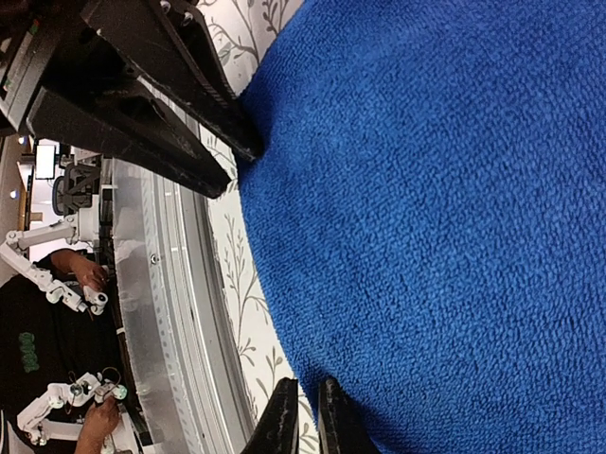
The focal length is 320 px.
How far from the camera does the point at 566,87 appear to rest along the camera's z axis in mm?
37

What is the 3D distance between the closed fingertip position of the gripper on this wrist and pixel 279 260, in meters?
0.043

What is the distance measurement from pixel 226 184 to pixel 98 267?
92.4 cm

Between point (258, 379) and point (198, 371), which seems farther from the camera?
point (198, 371)

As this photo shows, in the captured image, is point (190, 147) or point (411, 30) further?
point (190, 147)

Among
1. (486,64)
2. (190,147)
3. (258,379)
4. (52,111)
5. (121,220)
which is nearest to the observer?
(486,64)

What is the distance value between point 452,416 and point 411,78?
0.072 meters

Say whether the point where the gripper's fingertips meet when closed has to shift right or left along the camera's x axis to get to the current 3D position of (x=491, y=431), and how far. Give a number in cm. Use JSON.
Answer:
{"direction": "right", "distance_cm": 3.5}

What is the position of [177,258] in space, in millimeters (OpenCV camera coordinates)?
(-92, 25, 222)

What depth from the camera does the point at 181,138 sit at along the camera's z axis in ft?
0.382

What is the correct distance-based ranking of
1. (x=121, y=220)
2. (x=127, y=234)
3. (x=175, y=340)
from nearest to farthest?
(x=175, y=340) → (x=127, y=234) → (x=121, y=220)

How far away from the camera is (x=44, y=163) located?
8.877 ft

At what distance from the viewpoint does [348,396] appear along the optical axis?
0.252ft

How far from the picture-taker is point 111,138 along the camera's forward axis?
9.3cm

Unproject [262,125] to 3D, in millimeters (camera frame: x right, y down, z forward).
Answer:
(-14, -34, 106)

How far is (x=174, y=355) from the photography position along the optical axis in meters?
0.242

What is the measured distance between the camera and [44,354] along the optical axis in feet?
2.212

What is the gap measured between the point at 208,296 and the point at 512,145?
192mm

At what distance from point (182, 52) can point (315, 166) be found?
0.177 ft

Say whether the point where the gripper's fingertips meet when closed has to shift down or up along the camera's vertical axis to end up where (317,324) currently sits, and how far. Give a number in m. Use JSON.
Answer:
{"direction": "up", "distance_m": 0.025}

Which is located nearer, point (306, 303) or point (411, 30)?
point (411, 30)

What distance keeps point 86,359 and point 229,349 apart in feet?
2.828

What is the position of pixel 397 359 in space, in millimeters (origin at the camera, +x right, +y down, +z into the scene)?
(21, 30, 65)

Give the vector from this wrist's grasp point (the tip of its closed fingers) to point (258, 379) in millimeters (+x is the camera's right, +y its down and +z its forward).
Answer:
(-23, 20, 44)

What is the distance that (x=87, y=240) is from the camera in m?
0.845

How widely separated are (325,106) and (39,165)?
394.1 centimetres

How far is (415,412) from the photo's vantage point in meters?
0.061
